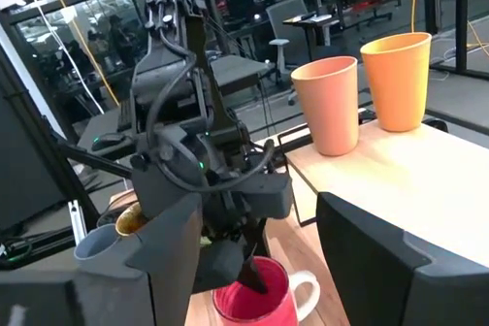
What up/down adjustment of the end effector, in its own frame, centers it on the handle at <303, 277>? Shift 0.212 metres down to line up.
How far in the gripper's pointing direction does the handle at <303, 277> lie beyond the fingertips? Around 0.199 metres forward.
What lateral offset do the fingertips have to make up to be aligned with the handle at <303, 277>? About 0.070 metres to the right, I think.
